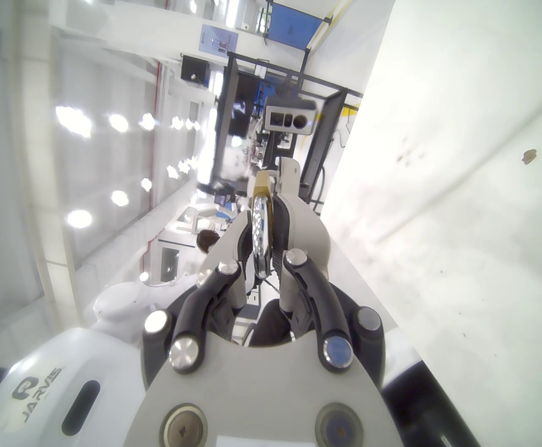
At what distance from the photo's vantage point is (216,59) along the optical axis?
3.775 meters

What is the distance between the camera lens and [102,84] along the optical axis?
10.763 feet

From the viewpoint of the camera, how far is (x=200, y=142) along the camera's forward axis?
6.089 meters

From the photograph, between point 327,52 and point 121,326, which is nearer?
point 121,326

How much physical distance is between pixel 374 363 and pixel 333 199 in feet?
1.759

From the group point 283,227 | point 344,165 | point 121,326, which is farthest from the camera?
point 344,165

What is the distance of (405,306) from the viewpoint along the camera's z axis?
0.893ft

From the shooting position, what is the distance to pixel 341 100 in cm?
121.5

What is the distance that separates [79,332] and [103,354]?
0.278 feet

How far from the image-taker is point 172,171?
5831mm

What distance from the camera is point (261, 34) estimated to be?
4.160 meters

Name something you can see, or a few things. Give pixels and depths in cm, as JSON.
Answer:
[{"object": "lock", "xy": [259, 186], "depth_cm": 11.8}]

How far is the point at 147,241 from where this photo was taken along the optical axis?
4850mm

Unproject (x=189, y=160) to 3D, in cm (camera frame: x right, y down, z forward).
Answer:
(-243.4, -163.4, 614.6)

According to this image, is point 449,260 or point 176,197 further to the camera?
point 176,197

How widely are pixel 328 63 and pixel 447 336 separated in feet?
12.931

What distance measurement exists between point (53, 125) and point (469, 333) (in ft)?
13.552

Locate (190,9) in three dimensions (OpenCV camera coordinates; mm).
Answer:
(-1585, -4121, 3832)
